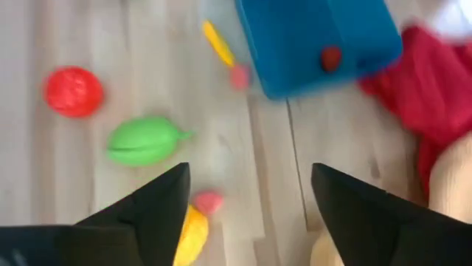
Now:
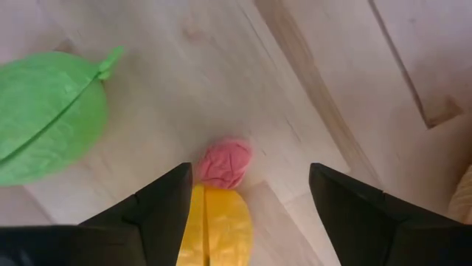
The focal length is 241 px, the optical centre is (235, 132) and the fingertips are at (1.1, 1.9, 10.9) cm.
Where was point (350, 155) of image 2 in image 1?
[267, 227]
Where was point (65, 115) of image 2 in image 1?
[160, 147]
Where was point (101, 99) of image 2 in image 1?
[173, 147]
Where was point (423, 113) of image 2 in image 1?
[306, 221]
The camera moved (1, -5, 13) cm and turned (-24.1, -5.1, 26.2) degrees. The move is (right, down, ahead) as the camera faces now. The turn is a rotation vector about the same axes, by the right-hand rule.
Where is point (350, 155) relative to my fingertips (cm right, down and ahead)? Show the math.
Same point in image 1: (267, 227)
Lens distortion: small
Corrected for the turn = (267, 227) rotated by (24.1, 5.1, -26.2) degrees = (301, 98)
Shift in y = 98 - 155 = -57 px
Pixels from centre = 98 - 132 = -34 px
Depth = (focal length * move down - pixels from centre * move ahead) / shift = (241 * (-5) - (-34) * 13) / (-57) = (-1205 - (-442)) / (-57) = -763 / (-57) = 13.4 cm
Right of the camera = (x - centre x) * depth / focal length = (350 - 235) * 13.4 / 241 = 6.4 cm
Down from the camera = (y - centre y) * depth / focal length = (155 - 132) * 13.4 / 241 = 1.3 cm
From the fingertips = (right, down, depth) - fingertips = (6.4, 1.3, 13.4) - (1.1, 1.9, 10.9) = (5.3, -0.6, 2.5) cm
Between the fingers? no
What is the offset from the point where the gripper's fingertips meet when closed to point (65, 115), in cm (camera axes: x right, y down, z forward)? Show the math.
Same point in image 1: (160, 147)
Lens distortion: small
Corrected for the turn = (160, 147) rotated by (24.1, 5.1, -26.2) degrees = (171, 75)
Shift in x = 171 - 65 = 106 px
Pixels from centre = 171 - 235 = -64 px
Depth = (focal length * move right - pixels from centre * move ahead) / shift = (241 * 1 - (-64) * 13) / 106 = (241 - (-832)) / 106 = 1073 / 106 = 10.1 cm
Right of the camera = (x - centre x) * depth / focal length = (65 - 235) * 10.1 / 241 = -7.1 cm
Down from the camera = (y - centre y) * depth / focal length = (115 - 132) * 10.1 / 241 = -0.7 cm
From the fingertips = (right, down, depth) - fingertips = (-7.1, -0.7, 10.1) - (1.1, 1.9, 10.9) = (-8.2, -2.6, -0.8) cm
Between the fingers? no
